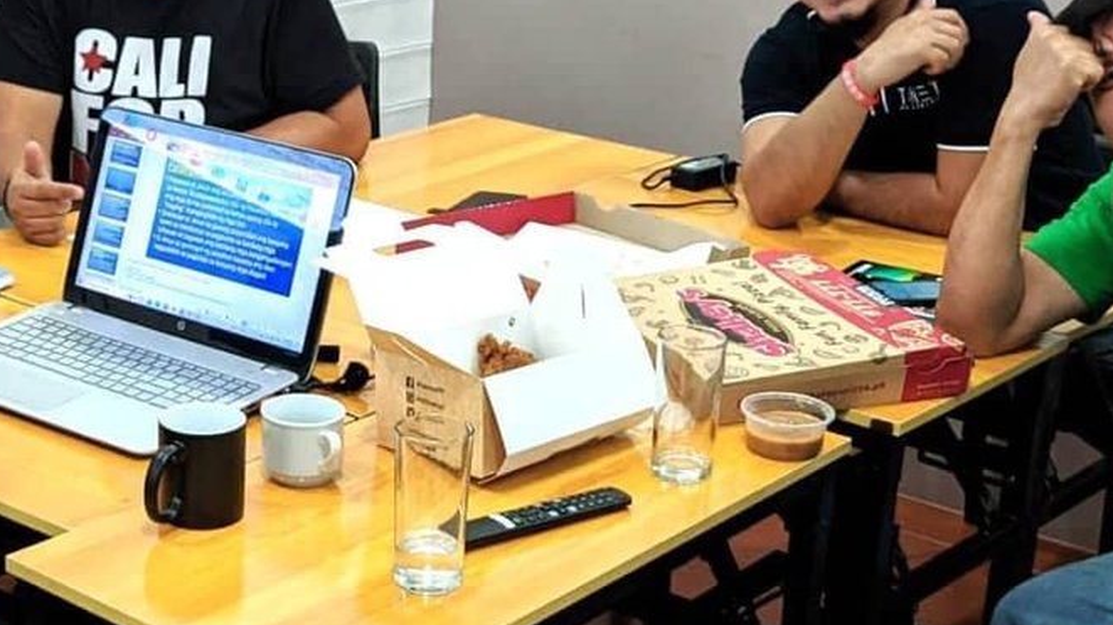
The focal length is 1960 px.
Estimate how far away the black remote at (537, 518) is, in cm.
201.8
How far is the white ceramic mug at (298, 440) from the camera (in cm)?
207.4
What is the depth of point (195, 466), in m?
1.948
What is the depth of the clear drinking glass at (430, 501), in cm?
195.7
